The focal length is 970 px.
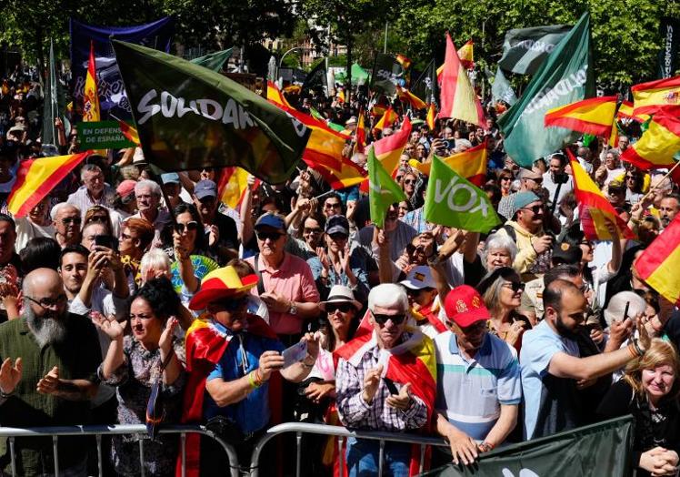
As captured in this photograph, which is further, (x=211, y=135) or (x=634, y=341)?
(x=211, y=135)

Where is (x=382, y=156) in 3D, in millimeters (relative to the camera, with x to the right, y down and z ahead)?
(394, -767, 9070)

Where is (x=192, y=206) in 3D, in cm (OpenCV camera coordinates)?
(-111, -24, 734)

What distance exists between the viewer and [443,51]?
3359cm

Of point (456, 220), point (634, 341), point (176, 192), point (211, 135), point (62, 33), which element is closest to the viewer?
point (634, 341)

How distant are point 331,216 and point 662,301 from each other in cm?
302

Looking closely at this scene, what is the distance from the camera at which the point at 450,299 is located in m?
5.09

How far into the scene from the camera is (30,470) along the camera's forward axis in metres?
5.06

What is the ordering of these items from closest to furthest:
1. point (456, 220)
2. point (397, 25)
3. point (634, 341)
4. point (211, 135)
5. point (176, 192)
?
1. point (634, 341)
2. point (211, 135)
3. point (456, 220)
4. point (176, 192)
5. point (397, 25)

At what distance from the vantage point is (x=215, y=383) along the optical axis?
16.3ft

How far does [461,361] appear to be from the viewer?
5059 mm

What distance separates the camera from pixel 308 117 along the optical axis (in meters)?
8.77

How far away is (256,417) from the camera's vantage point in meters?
5.17

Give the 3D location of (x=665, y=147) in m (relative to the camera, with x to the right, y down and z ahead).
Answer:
(3.00, -0.84, 8.95)

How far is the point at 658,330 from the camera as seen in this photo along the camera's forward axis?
6.29 meters

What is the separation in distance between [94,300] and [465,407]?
8.69 ft

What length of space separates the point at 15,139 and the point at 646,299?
1076 cm

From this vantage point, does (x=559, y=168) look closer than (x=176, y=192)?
No

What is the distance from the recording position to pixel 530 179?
1085 cm

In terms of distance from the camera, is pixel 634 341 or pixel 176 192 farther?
pixel 176 192

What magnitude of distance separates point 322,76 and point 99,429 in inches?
973

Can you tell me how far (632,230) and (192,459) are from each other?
4.68 metres

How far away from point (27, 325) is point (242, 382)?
120 centimetres
